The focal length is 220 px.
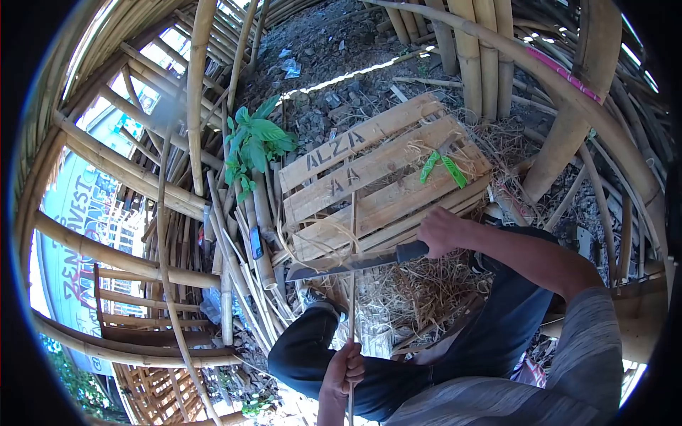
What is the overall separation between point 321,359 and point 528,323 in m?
0.46

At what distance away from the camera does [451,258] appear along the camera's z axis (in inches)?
29.97

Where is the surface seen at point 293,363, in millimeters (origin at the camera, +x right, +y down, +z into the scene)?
(-124, 346, 388)

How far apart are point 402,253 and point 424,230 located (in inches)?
2.66

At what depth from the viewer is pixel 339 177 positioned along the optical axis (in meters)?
0.64

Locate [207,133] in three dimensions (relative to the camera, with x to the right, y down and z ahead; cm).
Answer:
(-133.2, -71.2, 165.5)

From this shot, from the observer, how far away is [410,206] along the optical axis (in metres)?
0.54

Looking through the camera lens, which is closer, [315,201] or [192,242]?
[315,201]

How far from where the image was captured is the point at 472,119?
859 millimetres

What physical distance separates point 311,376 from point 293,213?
18.20 inches

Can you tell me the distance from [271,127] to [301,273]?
84.2cm

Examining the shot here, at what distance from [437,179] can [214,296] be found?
1.34m

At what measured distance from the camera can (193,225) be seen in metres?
1.41

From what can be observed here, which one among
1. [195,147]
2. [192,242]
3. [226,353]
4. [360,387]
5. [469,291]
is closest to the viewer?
[360,387]

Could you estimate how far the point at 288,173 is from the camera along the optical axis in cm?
71.6

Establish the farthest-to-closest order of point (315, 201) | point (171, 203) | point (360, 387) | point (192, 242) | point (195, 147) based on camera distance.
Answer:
point (192, 242), point (171, 203), point (195, 147), point (315, 201), point (360, 387)

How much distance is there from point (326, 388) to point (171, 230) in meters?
1.53

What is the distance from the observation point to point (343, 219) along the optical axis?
58.4cm

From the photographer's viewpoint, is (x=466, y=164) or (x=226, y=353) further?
(x=226, y=353)

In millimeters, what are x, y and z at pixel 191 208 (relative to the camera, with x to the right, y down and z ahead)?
(-1072, -7, 1209)

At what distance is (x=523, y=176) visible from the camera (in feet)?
2.17

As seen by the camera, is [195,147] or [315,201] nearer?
[315,201]

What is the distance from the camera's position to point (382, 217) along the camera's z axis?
0.56 metres
